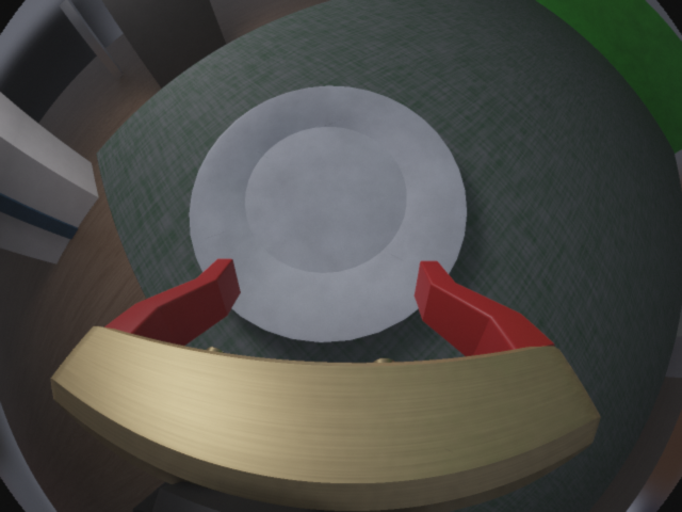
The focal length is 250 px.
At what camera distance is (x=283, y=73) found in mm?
269

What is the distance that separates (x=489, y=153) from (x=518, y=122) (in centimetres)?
10.0

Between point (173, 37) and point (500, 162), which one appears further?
point (173, 37)

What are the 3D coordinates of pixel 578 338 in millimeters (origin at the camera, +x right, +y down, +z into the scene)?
(285, 99, 197)

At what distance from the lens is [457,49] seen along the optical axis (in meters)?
0.289

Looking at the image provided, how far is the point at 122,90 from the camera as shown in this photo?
118.0cm

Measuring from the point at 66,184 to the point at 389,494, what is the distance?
5.404 feet

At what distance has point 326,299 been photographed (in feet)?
0.657

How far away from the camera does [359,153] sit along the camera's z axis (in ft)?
0.771

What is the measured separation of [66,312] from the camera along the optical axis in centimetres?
82.8

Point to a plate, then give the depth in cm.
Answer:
(328,211), 22.2 cm

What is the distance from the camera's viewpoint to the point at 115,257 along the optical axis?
894 mm

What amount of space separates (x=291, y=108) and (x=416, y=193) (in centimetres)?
16.2

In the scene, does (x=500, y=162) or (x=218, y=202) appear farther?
(x=500, y=162)

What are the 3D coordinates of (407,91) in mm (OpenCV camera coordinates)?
(83, -204, 260)

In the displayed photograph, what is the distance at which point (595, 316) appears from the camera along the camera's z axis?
20.1 cm

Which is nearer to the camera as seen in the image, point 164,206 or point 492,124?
point 164,206

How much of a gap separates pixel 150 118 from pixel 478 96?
0.473 m
